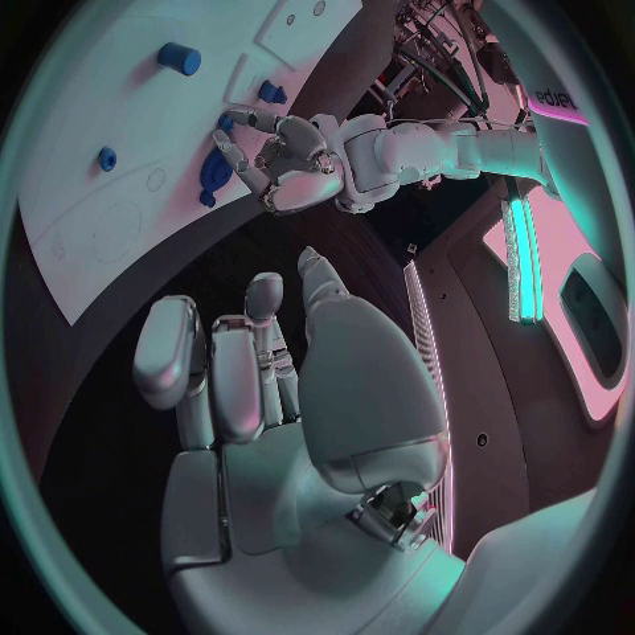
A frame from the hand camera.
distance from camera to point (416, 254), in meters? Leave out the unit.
3.06
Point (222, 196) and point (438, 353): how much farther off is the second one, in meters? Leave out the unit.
1.70
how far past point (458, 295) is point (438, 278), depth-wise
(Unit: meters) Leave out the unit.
0.40
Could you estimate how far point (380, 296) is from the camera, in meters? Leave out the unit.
1.87
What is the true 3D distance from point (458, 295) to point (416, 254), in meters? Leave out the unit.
1.21
